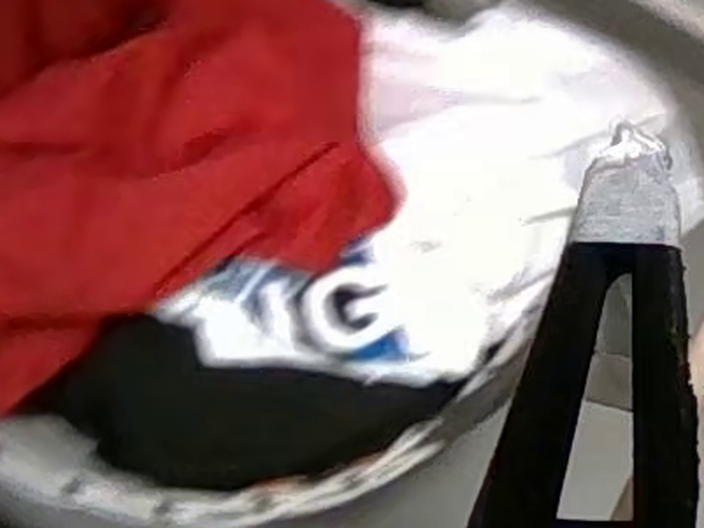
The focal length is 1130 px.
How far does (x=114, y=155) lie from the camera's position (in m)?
0.58

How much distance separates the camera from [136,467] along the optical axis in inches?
24.08

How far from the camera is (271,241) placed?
589 mm

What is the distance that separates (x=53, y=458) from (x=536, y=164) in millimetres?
276

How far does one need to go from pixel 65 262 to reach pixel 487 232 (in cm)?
19.5

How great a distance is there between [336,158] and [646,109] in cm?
16.9

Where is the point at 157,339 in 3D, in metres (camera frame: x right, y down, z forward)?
(-0.094, 0.037, 0.626)

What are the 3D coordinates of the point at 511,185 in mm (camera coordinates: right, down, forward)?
(81, -40, 569)

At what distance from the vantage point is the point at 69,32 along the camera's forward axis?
0.58 m

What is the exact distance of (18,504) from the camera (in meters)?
0.89

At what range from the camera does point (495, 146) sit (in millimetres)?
601

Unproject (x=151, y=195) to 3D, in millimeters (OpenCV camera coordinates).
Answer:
(-89, -33, 569)

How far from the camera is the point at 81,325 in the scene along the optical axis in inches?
24.15

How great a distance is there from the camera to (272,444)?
1.964 feet

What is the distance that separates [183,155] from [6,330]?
4.71 inches

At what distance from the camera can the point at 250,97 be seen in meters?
0.58
